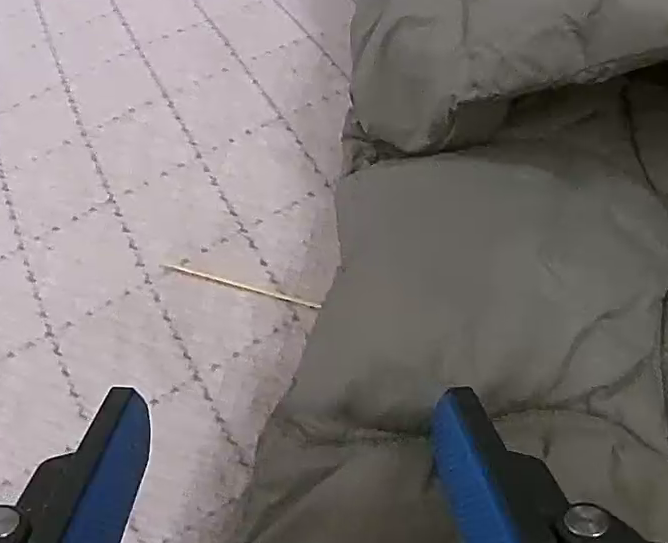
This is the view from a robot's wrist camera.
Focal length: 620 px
The z-distance from the camera to the spot at pixel (83, 227) is 18.8cm.
When the spot at pixel (560, 69) and the spot at pixel (379, 517) are compared by distance to the camera, the closer is the spot at pixel (379, 517).
Straight-line distance, the spot at pixel (83, 227) to the spot at pixel (112, 134): 4.2cm.
The spot at pixel (112, 134) lies at roughly 21.0cm from the camera.
The range from the camera to the spot at pixel (42, 361) is 16.2cm.
In camera coordinates, the spot at pixel (401, 335) has a depth of 13.8cm.
Relative to the camera, the spot at pixel (532, 504) sits at a depth of 7.9cm.
